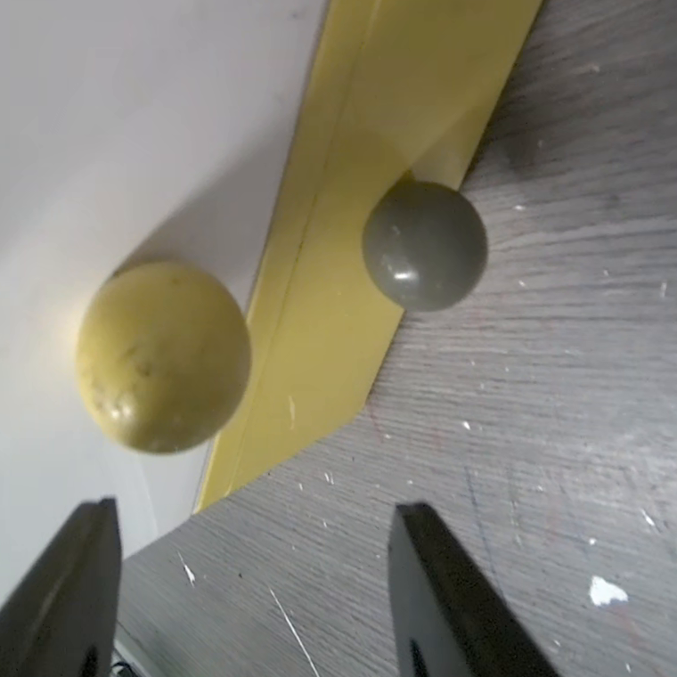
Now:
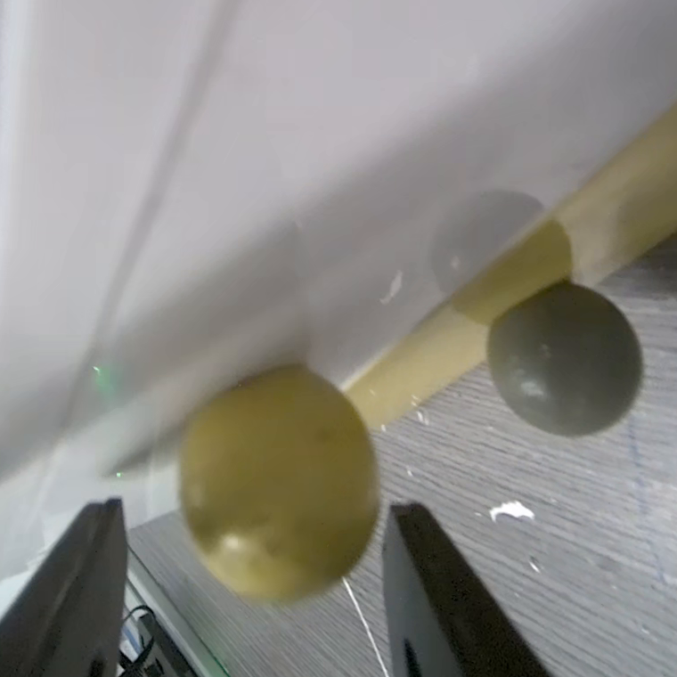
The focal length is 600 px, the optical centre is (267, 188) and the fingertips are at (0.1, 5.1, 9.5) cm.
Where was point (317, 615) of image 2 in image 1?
[268, 652]
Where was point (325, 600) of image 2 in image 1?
[272, 638]
